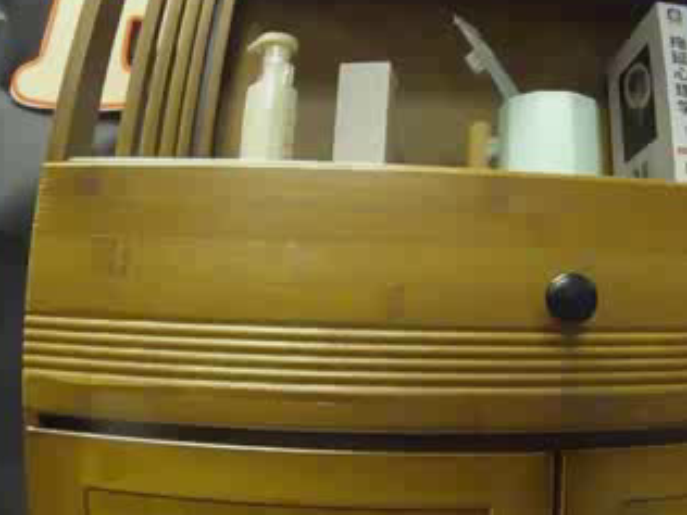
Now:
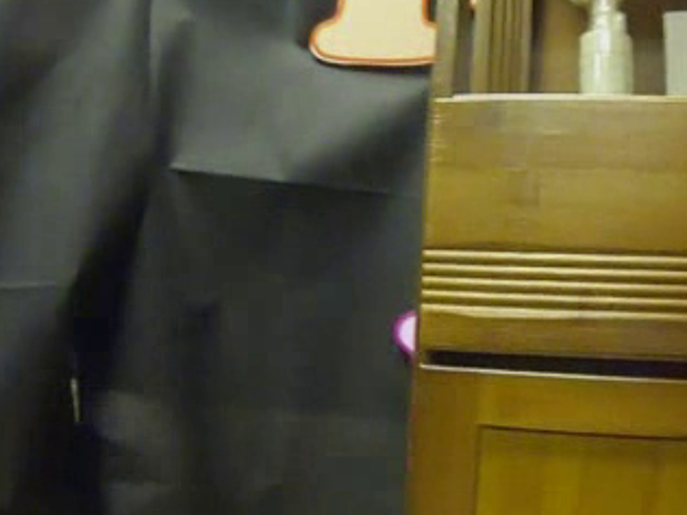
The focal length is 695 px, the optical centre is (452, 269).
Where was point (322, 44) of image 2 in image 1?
[21, 86]
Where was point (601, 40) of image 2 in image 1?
[265, 93]
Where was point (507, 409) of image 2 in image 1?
[109, 472]
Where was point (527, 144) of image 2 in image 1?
[120, 211]
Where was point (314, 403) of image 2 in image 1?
[2, 454]
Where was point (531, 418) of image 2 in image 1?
[130, 484]
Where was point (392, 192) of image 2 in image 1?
hidden
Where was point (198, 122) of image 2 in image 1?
out of view
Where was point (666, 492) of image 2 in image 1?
out of view
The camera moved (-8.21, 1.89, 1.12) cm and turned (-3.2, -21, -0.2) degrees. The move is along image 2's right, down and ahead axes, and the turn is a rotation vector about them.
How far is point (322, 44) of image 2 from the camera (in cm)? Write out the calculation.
Same point in image 1: (21, 86)
Lens distortion: too large to triangulate
Depth ≈ 83.4 cm
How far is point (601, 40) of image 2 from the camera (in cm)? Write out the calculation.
Same point in image 1: (265, 93)
Lens distortion: too large to triangulate
Depth ≈ 60.3 cm
